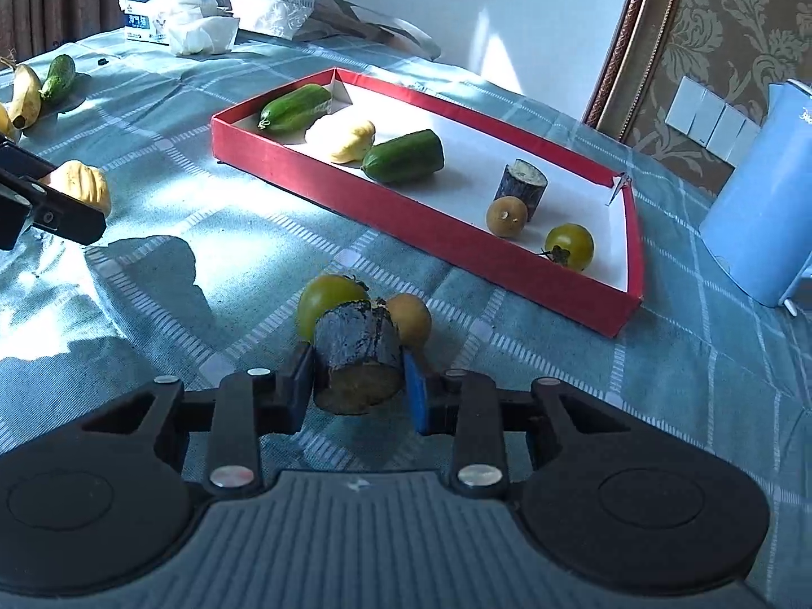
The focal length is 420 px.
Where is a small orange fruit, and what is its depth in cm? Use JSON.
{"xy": [411, 319], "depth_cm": 19.0}
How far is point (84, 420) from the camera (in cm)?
6.4
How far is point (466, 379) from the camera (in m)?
0.093
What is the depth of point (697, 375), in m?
0.215
